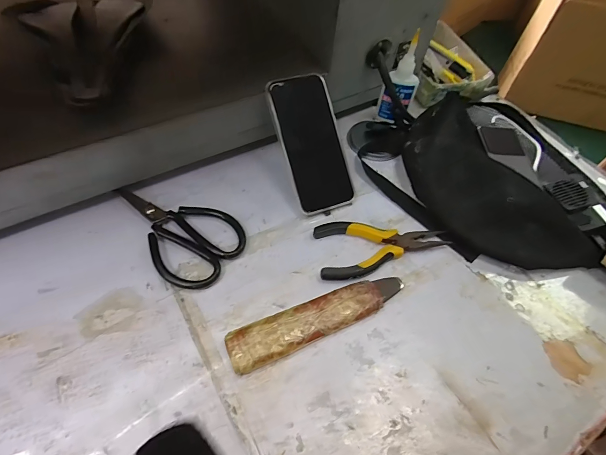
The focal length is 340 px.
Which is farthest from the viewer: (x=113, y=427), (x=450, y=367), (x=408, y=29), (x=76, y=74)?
(x=408, y=29)

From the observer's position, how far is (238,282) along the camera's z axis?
14.73 inches

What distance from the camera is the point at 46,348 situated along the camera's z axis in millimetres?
323

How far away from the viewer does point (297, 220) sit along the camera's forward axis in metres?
0.423

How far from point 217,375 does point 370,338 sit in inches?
6.00

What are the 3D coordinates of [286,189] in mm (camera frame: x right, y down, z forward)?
(-22, -49, 445)

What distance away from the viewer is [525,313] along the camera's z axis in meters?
0.372

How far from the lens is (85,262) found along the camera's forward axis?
0.374 metres

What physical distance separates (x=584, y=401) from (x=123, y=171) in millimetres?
532

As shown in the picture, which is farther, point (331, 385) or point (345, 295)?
point (345, 295)

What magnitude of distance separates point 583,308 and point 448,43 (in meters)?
0.494

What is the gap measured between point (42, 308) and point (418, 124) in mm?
495

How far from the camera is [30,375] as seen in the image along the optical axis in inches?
12.13

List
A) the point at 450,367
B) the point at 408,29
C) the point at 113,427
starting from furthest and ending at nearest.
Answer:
the point at 408,29 → the point at 450,367 → the point at 113,427

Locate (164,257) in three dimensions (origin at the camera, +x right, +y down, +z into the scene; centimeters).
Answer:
(-15.4, 3.4, 38.4)

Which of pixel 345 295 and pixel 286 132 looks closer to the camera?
pixel 345 295

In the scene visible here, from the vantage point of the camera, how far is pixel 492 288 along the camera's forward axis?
0.387 meters

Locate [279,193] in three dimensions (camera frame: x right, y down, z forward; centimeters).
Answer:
(-3.0, -4.3, 44.3)

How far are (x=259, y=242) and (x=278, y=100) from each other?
0.171 m

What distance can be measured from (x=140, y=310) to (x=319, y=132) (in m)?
0.285

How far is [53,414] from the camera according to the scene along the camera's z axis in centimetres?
29.4

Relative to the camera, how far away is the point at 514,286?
38.5cm

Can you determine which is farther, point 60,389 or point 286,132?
point 286,132
